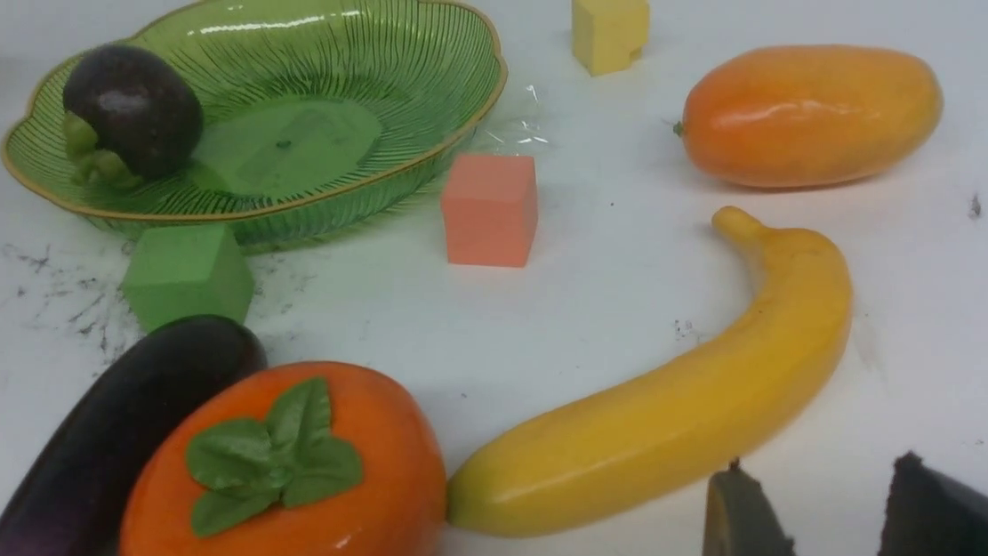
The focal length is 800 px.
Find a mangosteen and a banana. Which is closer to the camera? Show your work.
Mangosteen: at (132, 108), depth: about 38.9 cm
Banana: at (638, 439), depth: about 24.7 cm
Depths: 24.7 < 38.9
Closer to the camera: banana
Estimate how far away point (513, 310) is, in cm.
33.8
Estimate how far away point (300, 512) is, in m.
0.199
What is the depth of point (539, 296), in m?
0.343
